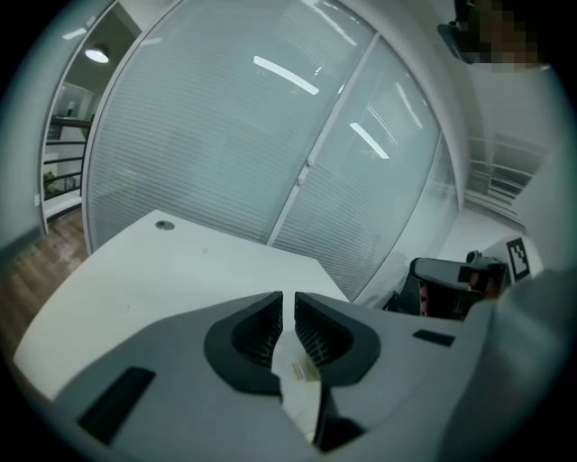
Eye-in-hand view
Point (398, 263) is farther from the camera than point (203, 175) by 0.74 m.
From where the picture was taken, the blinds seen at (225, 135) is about 0.46 m away.
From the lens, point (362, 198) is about 0.78 m away.
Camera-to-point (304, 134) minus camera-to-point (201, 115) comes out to 0.16 m.
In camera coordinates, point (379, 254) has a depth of 1.06 m.
